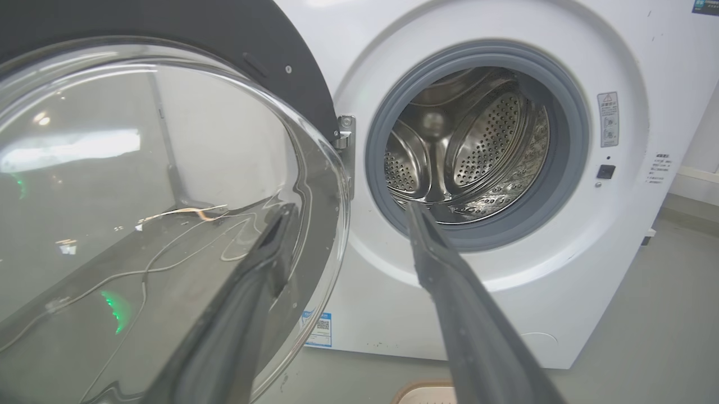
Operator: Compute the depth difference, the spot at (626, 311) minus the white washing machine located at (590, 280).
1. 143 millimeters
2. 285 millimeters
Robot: 2. 285 millimeters
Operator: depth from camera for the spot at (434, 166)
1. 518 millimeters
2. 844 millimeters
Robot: 2. 844 millimeters
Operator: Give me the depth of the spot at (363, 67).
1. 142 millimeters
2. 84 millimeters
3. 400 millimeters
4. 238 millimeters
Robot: 3. 400 millimeters
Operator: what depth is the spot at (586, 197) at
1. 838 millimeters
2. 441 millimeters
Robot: 2. 441 millimeters
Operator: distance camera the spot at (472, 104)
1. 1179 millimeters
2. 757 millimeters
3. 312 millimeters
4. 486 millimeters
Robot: 2. 757 millimeters
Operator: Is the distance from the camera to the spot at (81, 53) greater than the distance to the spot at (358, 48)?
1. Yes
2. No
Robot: 2. No
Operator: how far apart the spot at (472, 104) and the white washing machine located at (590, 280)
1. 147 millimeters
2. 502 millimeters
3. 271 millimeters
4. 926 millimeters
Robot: 2. 502 millimeters
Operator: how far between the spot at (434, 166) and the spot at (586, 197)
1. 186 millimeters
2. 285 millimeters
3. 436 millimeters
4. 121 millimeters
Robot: 3. 436 millimeters
